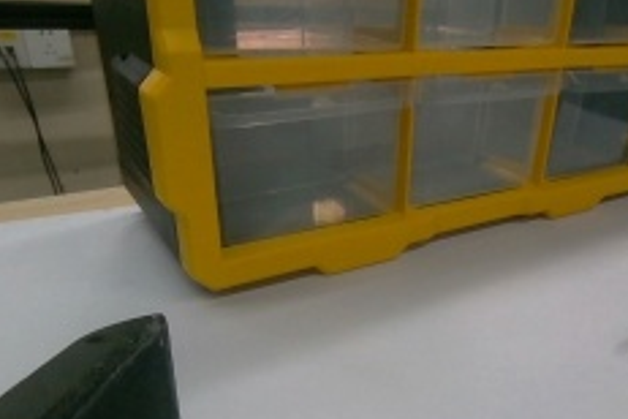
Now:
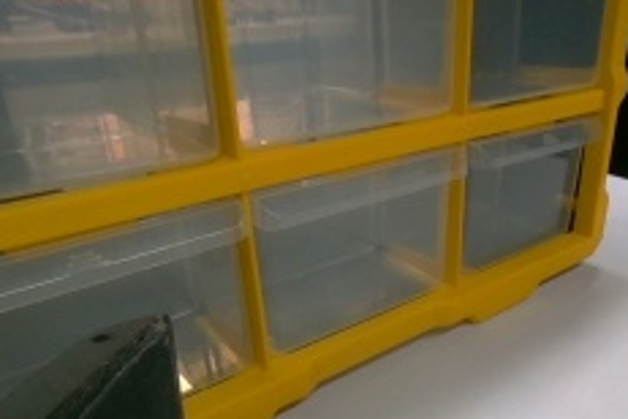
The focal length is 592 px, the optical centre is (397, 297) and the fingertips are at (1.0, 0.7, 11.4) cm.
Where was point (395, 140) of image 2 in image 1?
[513, 58]
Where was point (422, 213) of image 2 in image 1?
[522, 122]
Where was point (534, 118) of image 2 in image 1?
[615, 60]
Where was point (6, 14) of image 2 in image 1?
out of view
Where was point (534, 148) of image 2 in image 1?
[613, 83]
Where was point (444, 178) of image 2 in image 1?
[544, 92]
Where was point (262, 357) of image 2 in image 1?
[402, 203]
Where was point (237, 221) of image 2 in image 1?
[406, 95]
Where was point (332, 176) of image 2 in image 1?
[469, 77]
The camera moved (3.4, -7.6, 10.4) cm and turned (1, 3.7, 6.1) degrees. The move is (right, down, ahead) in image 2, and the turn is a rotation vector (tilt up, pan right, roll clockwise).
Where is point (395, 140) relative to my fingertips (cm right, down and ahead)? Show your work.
Match in image 1: (513, 58)
Lens distortion: small
Without the rotation = (513, 58) rotated by (-1, -3.7, -6.1) degrees = (448, 63)
Parallax in y = 63 - 140 = -77 px
Pixels from centre = 63 - 297 = -234 px
Depth = (focal length * move down - pixels from centre * move ahead) / parallax = (592 * (-7.6) - (-234) * 10.4) / (-77) = (-4499.2 - (-2433.6)) / (-77) = -2065.6 / (-77) = 26.8 cm
Right of the camera = (x - centre x) * depth / focal length = (395 - 397) * 26.8 / 592 = -0.1 cm
Down from the camera = (y - centre y) * depth / focal length = (140 - 297) * 26.8 / 592 = -7.1 cm
From the fingertips = (right, down, depth) - fingertips = (-0.1, -7.1, 26.8) - (1.0, 0.7, 11.4) = (-1.1, -7.8, 15.4) cm
Between the fingers? no
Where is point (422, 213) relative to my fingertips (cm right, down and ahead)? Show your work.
Match in image 1: (522, 122)
Lens distortion: small
Without the rotation = (522, 122) rotated by (-1, -3.7, -6.1) degrees = (464, 125)
Parallax in y = 125 - 213 = -88 px
Pixels from centre = 125 - 297 = -172 px
Depth = (focal length * move down - pixels from centre * move ahead) / parallax = (592 * (-7.6) - (-172) * 10.4) / (-88) = (-4499.2 - (-1788.8)) / (-88) = -2710.4 / (-88) = 30.8 cm
Right of the camera = (x - centre x) * depth / focal length = (422 - 397) * 30.8 / 592 = 1.3 cm
Down from the camera = (y - centre y) * depth / focal length = (213 - 297) * 30.8 / 592 = -4.4 cm
From the fingertips = (right, down, depth) - fingertips = (1.3, -4.4, 30.8) - (1.0, 0.7, 11.4) = (0.3, -5.1, 19.4) cm
Between the fingers? no
